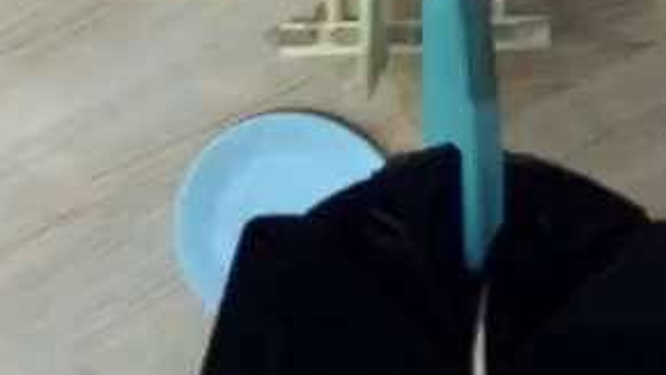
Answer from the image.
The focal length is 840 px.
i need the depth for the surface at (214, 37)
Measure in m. 0.420 m
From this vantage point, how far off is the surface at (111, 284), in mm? 455 mm
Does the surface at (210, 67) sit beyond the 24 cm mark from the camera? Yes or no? yes
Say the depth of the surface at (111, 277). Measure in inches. 17.9 in
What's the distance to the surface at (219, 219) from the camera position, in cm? 43.2 cm
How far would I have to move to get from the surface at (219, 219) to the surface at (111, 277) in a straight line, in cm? 6.6 cm
